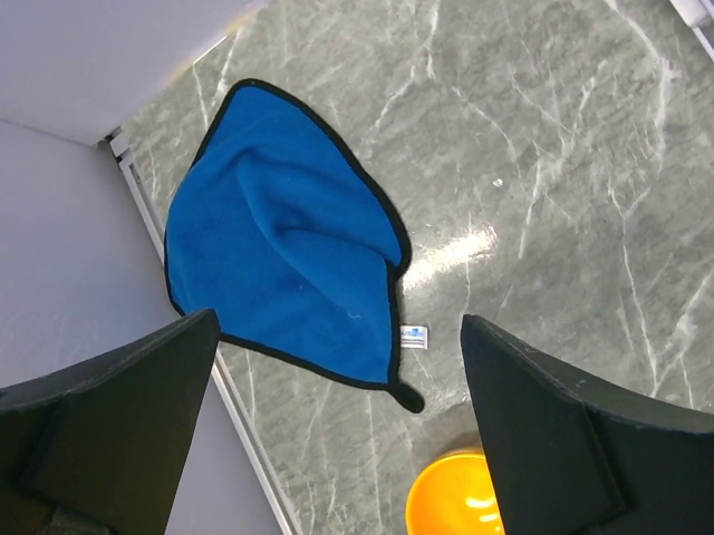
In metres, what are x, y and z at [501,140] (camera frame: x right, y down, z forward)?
(0.124, -0.110, 0.369)

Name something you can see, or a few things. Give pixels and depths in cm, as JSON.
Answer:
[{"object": "blue cloth", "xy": [291, 256], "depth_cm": 38.8}, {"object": "orange bowl", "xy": [452, 495], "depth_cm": 36.6}]

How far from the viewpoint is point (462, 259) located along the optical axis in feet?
1.25

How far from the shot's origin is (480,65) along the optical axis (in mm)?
372

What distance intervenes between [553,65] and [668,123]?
98mm

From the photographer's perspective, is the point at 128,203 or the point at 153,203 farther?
the point at 128,203

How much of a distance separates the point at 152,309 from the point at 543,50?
457mm

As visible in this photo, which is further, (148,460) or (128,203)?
(128,203)

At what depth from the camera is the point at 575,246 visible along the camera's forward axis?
35.3cm

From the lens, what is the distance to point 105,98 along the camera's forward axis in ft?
1.54

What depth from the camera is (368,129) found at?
40.5 centimetres

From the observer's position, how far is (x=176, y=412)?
11.7cm

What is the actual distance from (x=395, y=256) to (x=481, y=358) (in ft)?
0.89

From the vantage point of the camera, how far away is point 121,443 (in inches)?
3.53

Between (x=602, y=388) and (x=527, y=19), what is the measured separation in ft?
1.22

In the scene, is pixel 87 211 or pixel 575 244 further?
pixel 87 211

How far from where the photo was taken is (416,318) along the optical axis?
396mm

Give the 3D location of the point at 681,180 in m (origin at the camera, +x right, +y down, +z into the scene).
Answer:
(0.248, -0.069, 0.329)
